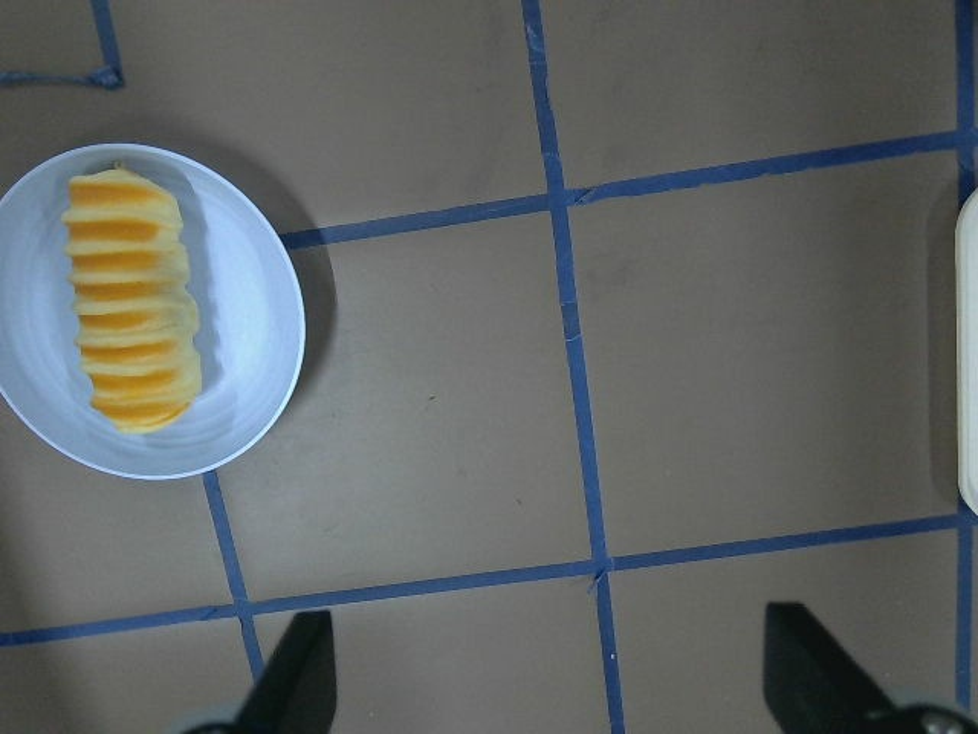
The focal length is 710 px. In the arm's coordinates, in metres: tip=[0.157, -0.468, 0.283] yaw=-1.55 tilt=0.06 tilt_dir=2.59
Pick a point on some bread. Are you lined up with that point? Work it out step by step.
Bread: at (130, 266)
Spot straight below the gripper: (525, 385)
Error right in the image ≈ -0.218 m
Error up in the image ≈ 0.082 m
Image right, in the arm's axes = (cos(yaw), sin(yaw)) = (cos(-1.55), sin(-1.55)) = (0.021, -1.000)
Image up, in the arm's axes = (-sin(yaw), cos(yaw)) = (1.000, 0.021)
Move = error right × image right + error up × image up = -0.218 × (0.021, -1.000) + 0.082 × (1.000, 0.021) = (0.077, 0.220) m
New position = tip + move = (0.157, -0.468) + (0.077, 0.220) = (0.234, -0.248) m
Distance to move = √(0.077² + 0.220²) = 0.233 m
Lined up (within 0.02 m)? 0.233 ≥ 0.02, so no
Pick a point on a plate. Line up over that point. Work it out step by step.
Plate: at (249, 340)
Spot straight below the gripper: (525, 385)
Error right in the image ≈ -0.171 m
Error up in the image ≈ 0.034 m
Image right, in the arm's axes = (cos(yaw), sin(yaw)) = (cos(-1.55), sin(-1.55)) = (0.021, -1.000)
Image up, in the arm's axes = (-sin(yaw), cos(yaw)) = (1.000, 0.021)
Move = error right × image right + error up × image up = -0.171 × (0.021, -1.000) + 0.034 × (1.000, 0.021) = (0.030, 0.172) m
New position = tip + move = (0.157, -0.468) + (0.030, 0.172) = (0.187, -0.296) m
Distance to move = √(0.030² + 0.172²) = 0.175 m
Lined up before moving (within 0.02 m)? 0.175 ≥ 0.02, so no
